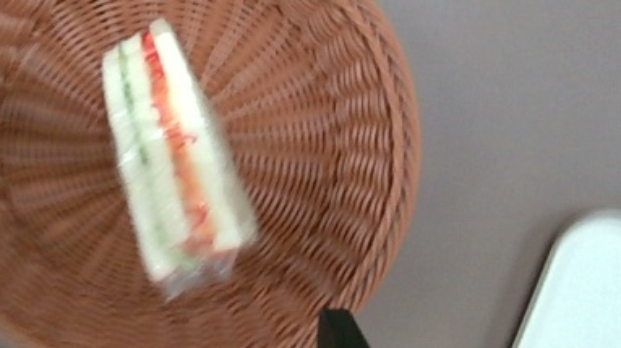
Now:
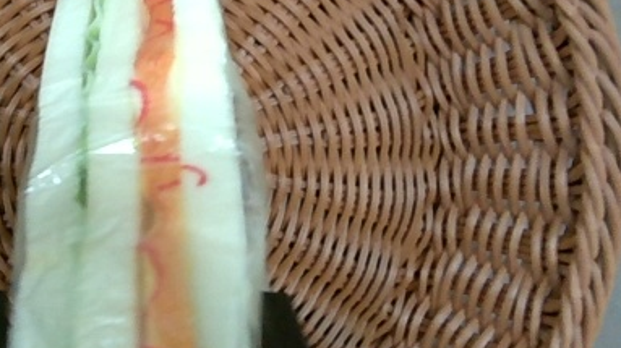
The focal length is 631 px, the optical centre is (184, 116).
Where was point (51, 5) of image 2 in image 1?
[100, 70]
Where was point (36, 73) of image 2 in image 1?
[101, 107]
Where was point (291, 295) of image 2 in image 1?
[266, 196]
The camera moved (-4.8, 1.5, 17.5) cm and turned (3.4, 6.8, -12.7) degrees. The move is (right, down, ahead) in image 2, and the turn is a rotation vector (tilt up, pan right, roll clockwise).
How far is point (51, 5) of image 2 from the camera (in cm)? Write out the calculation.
Same point in image 1: (100, 70)
Lens distortion: small
Without the rotation = (100, 70) rotated by (-3.4, -6.8, 12.7) degrees = (32, 81)
Parallax in y = 81 - 5 = 76 px
Pixels from centre = 81 - 116 = -35 px
Depth = (focal length × move down - pixels from centre × move ahead) / parallax = (631 × 1.5 - (-35) × 17.5) / 76 = (946.5 - (-612.5)) / 76 = 1559 / 76 = 20.5 cm
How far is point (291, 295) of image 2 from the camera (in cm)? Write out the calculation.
Same point in image 1: (266, 196)
Lens distortion: small
Without the rotation = (266, 196) rotated by (-3.4, -6.8, 12.7) degrees = (168, 241)
Parallax in x = 168 - 291 = -123 px
Pixels from centre = 168 - 184 = -16 px
Depth = (focal length × move right - pixels from centre × move ahead) / parallax = (631 × (-4.8) - (-16) × 17.5) / (-123) = (-3028.8 - (-280)) / (-123) = -2748.8 / (-123) = 22.3 cm
